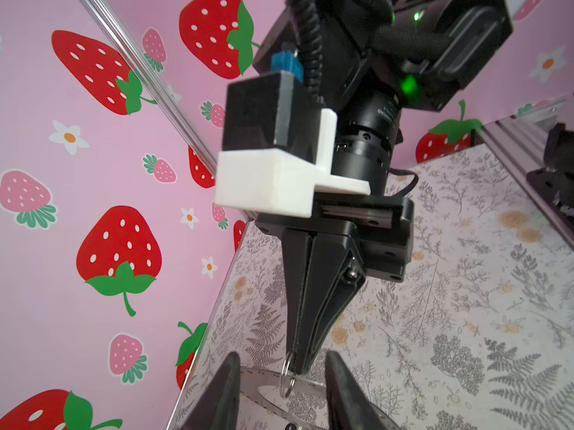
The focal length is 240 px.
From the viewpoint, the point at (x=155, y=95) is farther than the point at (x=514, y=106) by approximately 104 mm.
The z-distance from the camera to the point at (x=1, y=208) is 379 mm.
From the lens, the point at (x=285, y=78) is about 79 mm away.
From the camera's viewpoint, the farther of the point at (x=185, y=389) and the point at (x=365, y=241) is the point at (x=185, y=389).
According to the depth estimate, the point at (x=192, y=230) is 693 mm from the camera.
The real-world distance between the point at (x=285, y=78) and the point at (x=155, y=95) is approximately 777 mm.
